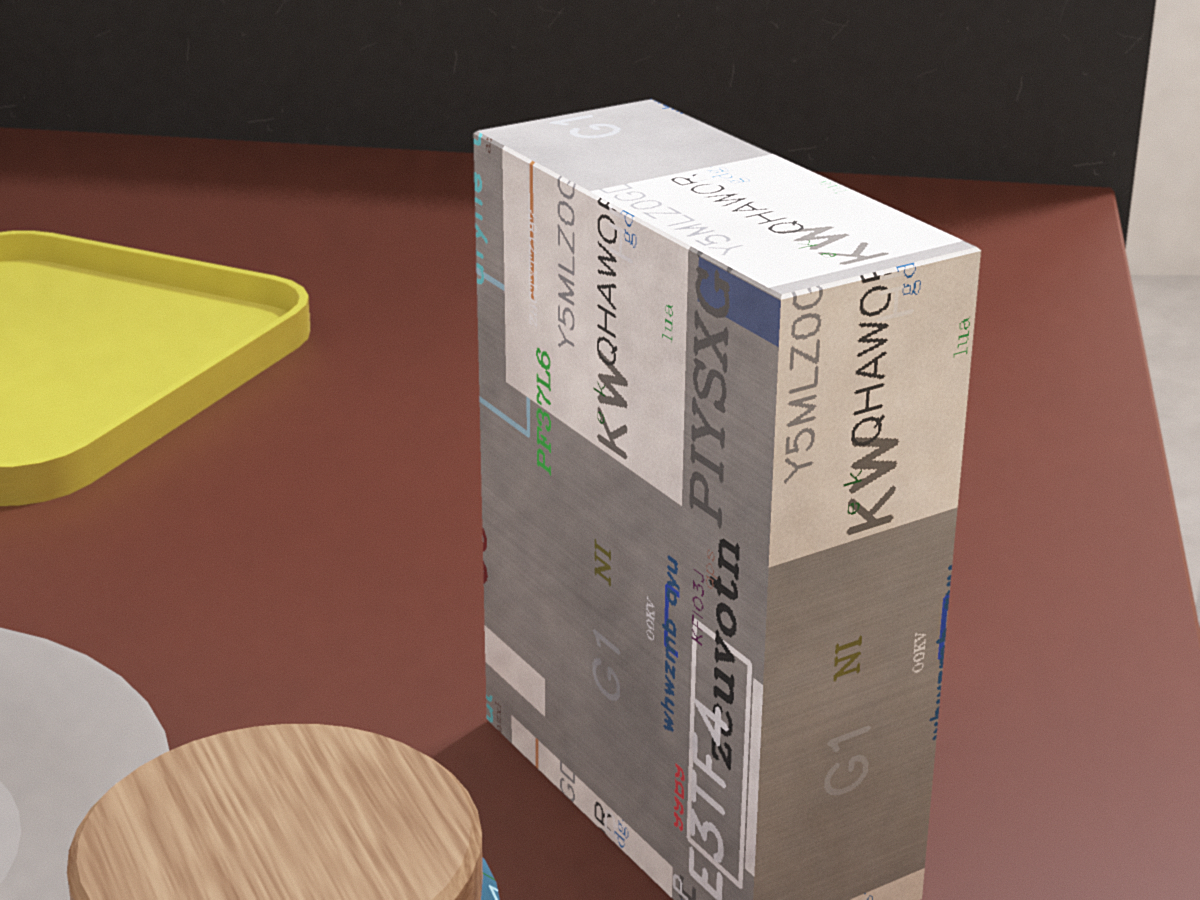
Query: Let me know the depth of the spot at (x=566, y=565).
A) 1.032 m
B) 0.207 m
C) 0.604 m
D) 0.354 m
Result: C
Query: Between the spot at (x=154, y=532) and the box near (x=718, y=498), what's closest to the camera?
A) the spot at (x=154, y=532)
B) the box near (x=718, y=498)
Result: B
Query: What distance separates the spot at (x=476, y=678) from the camera?
A) 0.701 m
B) 1.161 m
C) 1.922 m
Result: A
Query: How far does the spot at (x=360, y=263) lie from the point of view of this shot?
A) 1.043 m
B) 0.677 m
C) 1.605 m
Result: A
Query: Is the spot at (x=468, y=413) nearer to the camera than the spot at (x=878, y=724), or the other way round?
A) the spot at (x=878, y=724)
B) the spot at (x=468, y=413)
Result: A
Query: What is the depth value of the spot at (x=535, y=114)?
A) 1.958 m
B) 1.183 m
Result: B
Query: How far apart are the spot at (x=535, y=114) and the box near (x=718, y=498) in real space, point to point?
A) 0.692 m
B) 0.398 m
Result: A
